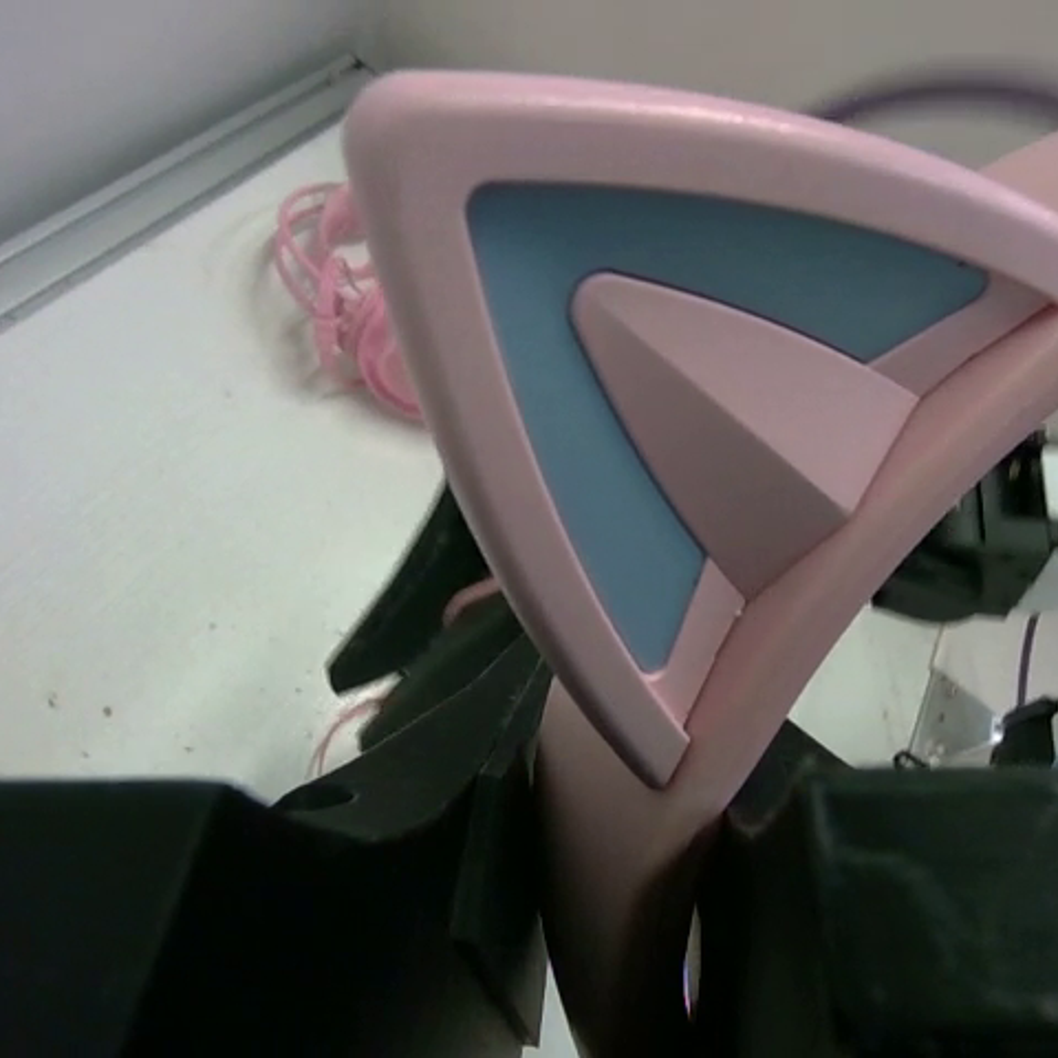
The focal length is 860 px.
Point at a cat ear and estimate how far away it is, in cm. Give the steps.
Location: (693, 378)
Edges: (382, 82), (860, 499)
Apparent span = sqrt((860 - 382)^2 + (499 - 82)^2) = 634 px
Physical span ≈ 4.4 cm
Distance from the camera = focal length * physical span / apparent span = 860 * 4.4 / 634 = 6.0 cm
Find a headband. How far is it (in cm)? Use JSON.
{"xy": [607, 882], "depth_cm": 8.0}
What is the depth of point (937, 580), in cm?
32.4
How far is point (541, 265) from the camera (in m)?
0.057
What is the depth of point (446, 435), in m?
0.060
